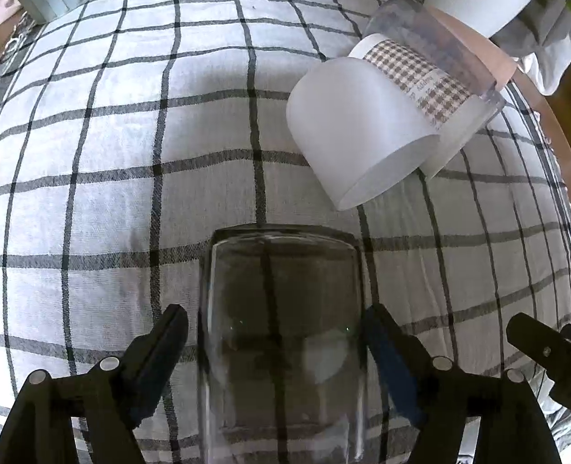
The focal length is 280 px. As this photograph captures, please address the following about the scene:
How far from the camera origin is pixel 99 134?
146 millimetres

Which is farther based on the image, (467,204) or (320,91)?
(467,204)

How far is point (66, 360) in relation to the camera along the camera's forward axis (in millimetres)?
108

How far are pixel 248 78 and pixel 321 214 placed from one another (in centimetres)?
11.1

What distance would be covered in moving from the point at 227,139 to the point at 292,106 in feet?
0.160

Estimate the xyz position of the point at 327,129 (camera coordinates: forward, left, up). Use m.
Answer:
(0.117, -0.019, 0.045)

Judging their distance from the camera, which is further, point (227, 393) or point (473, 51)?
point (473, 51)

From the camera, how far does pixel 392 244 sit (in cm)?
15.9

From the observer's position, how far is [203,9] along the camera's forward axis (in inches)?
7.65

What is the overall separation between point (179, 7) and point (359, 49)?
0.188m

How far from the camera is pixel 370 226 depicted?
0.524 ft

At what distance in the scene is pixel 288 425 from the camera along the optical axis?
0.233ft

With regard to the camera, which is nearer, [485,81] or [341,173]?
[341,173]

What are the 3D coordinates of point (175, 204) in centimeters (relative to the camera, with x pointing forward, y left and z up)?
(14.4, 6.0, 1.5)

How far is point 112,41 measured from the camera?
6.65 inches

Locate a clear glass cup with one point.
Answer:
(281,350)

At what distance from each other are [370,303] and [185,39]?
239mm

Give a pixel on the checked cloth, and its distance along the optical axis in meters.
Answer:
[120, 130], 0.149 meters

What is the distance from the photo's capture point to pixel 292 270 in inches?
3.58
